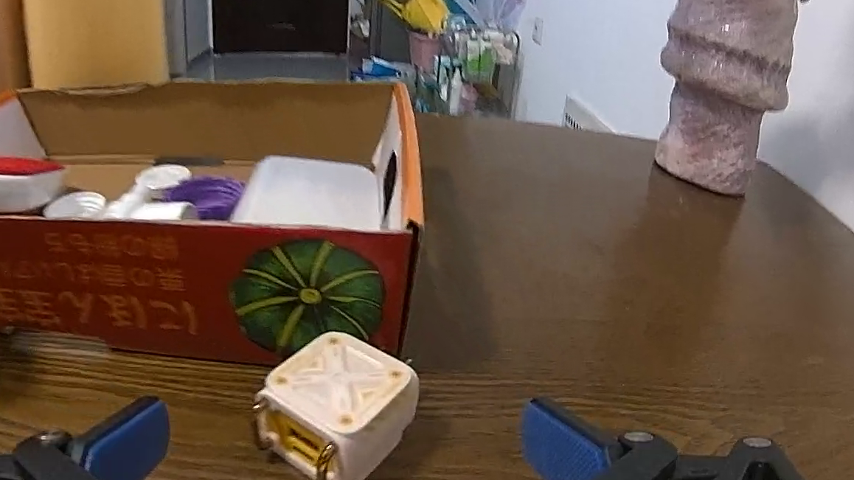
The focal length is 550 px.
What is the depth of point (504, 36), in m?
1.799
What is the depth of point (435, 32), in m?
2.303
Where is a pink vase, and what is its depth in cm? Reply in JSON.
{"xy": [734, 21], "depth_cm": 34.9}
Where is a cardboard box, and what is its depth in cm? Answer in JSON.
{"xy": [144, 287], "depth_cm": 20.9}
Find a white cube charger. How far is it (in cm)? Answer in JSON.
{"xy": [336, 408], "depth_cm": 17.1}
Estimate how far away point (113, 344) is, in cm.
23.0
